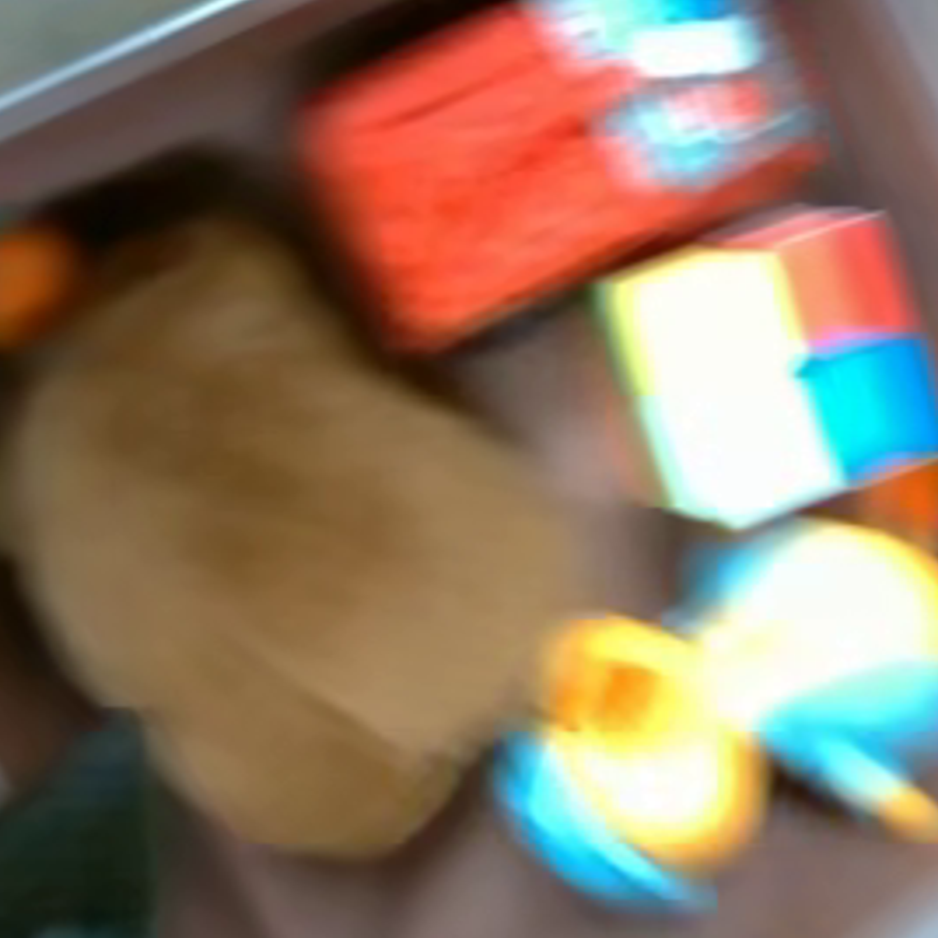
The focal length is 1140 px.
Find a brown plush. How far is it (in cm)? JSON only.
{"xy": [299, 547], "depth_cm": 17.9}
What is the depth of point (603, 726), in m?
0.222
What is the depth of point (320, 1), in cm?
16.9
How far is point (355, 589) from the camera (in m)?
0.181
